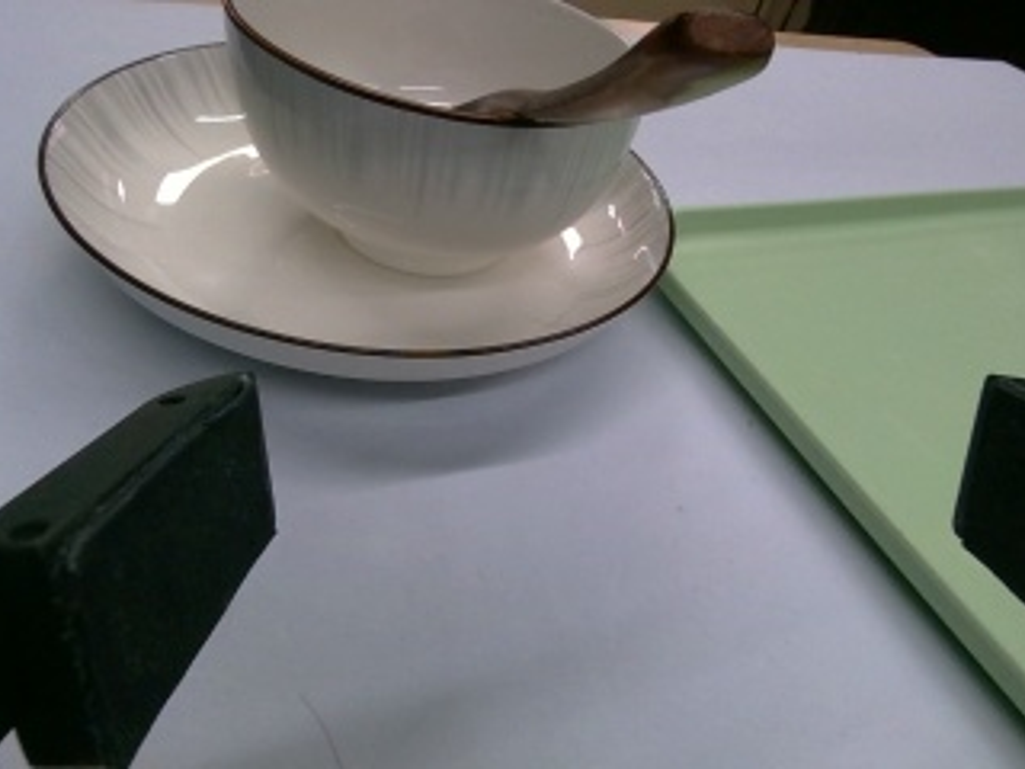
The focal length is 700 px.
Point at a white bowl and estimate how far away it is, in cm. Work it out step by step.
Position in the image: (443, 187)
Endpoints: (254, 137), (632, 137)
Size in pixels = 632 - 254 = 378 px
True size ≈ 9.7 cm
Depth = focal length · true size / size in pixels = 700 · 9.7 / 378 = 18.0 cm
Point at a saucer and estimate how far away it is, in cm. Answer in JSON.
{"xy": [164, 200], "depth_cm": 21.5}
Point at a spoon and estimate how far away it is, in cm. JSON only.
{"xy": [703, 52], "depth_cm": 8.6}
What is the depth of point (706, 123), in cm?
38.3
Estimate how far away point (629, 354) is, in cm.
22.4
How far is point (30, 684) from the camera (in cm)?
5.5
